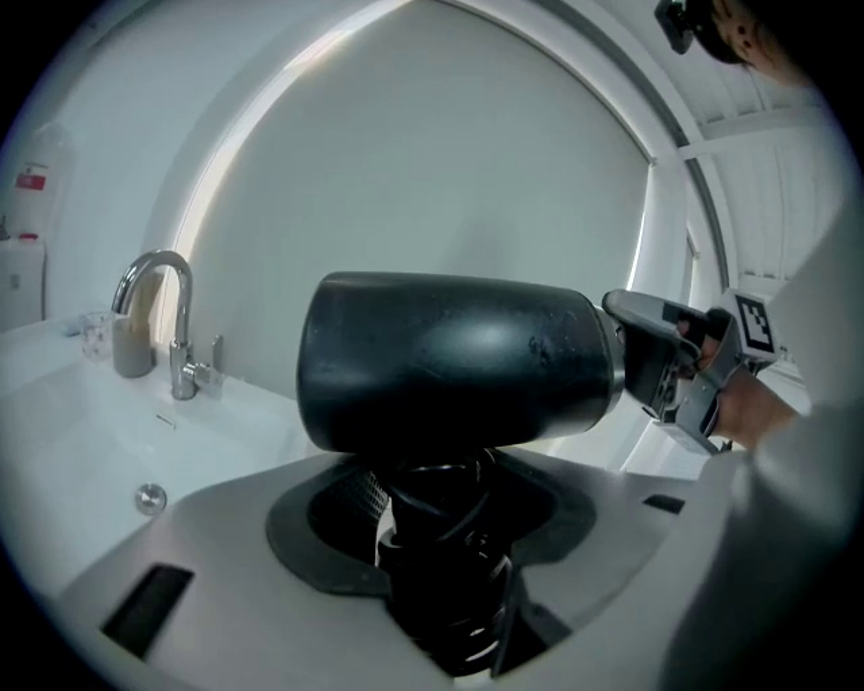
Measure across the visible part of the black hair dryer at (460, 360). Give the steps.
Real size ≈ 7.4 cm
Endpoints: (460, 277), (460, 448)
Size in pixels = 448 − 277 = 171 px
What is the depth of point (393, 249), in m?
0.495
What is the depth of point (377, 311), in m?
0.073
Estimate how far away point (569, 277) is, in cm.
64.7
